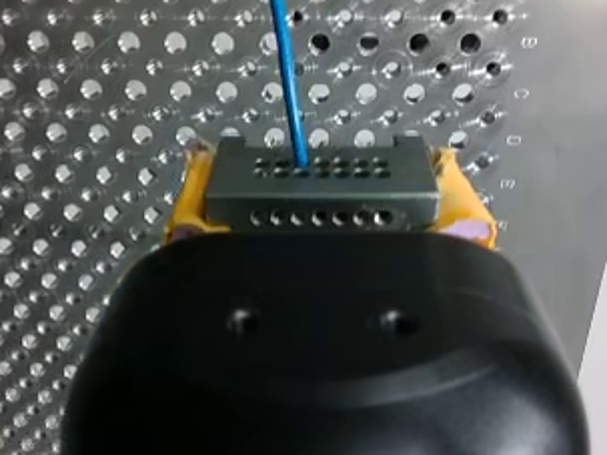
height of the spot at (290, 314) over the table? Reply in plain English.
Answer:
It's 19.5 centimetres up.
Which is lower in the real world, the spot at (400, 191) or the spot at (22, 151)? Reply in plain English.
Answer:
It's the spot at (22, 151).
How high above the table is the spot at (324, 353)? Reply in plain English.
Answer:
Its height is 20.1 centimetres.
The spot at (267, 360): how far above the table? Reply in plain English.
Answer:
Its height is 20.2 centimetres.
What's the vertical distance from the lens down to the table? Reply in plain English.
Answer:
The camera is at 25.3 centimetres.
